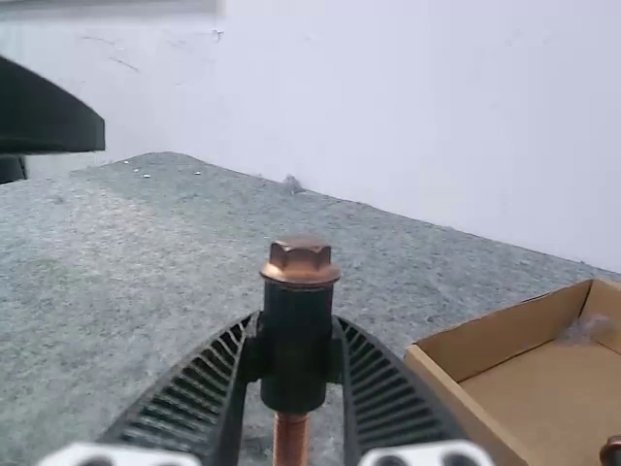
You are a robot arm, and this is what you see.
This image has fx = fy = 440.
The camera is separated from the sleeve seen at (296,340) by 116 mm.
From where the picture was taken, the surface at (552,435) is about 240 mm away.
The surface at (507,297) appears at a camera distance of 369 mm.
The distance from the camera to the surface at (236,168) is 685 mm.
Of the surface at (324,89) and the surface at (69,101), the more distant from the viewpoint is the surface at (324,89).
